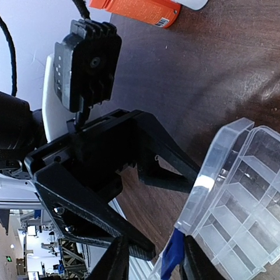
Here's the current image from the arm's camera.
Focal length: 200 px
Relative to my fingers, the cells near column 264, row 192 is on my right.
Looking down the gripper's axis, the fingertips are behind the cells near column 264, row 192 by 3 cm.
